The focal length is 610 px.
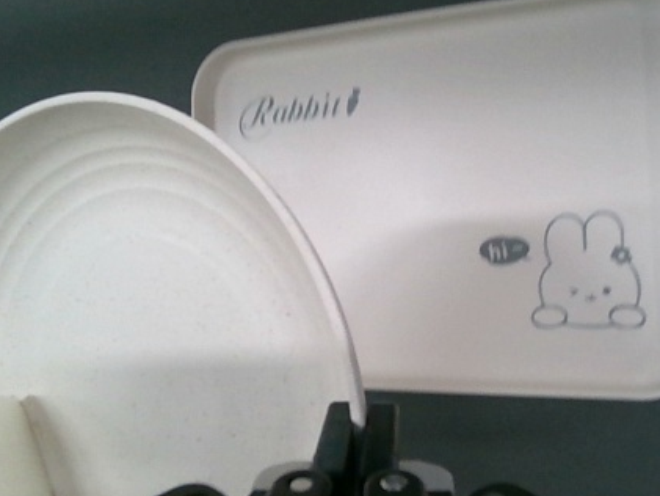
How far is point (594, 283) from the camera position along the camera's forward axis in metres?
0.32

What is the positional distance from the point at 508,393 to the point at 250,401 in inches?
8.06

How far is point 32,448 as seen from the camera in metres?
0.21

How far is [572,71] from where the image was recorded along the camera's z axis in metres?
0.33

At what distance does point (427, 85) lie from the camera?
361mm

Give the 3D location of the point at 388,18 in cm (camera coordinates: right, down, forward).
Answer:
(3.6, -14.3, 37.1)

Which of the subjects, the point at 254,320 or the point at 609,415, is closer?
the point at 254,320

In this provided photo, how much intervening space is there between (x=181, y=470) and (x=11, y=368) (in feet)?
0.23

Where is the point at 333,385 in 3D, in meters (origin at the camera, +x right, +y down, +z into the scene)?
(0.001, 0.038, 0.169)

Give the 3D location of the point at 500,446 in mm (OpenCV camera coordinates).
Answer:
(99, 115, 345)

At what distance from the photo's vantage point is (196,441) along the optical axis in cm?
19.2

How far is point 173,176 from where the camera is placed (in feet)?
0.61

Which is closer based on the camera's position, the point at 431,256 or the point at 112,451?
the point at 112,451

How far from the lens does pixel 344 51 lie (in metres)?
0.38

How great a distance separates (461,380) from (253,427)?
0.20 metres

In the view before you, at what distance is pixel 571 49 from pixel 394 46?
10.6cm

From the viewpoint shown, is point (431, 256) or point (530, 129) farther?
point (431, 256)

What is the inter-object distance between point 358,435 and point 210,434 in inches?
2.35

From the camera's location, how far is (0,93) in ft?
1.67

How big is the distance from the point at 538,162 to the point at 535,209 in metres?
0.03

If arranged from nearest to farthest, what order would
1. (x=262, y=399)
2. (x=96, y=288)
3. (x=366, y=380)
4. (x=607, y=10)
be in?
(x=262, y=399)
(x=96, y=288)
(x=607, y=10)
(x=366, y=380)

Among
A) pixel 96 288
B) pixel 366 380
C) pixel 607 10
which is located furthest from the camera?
pixel 366 380

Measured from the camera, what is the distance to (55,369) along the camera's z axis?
0.21 meters
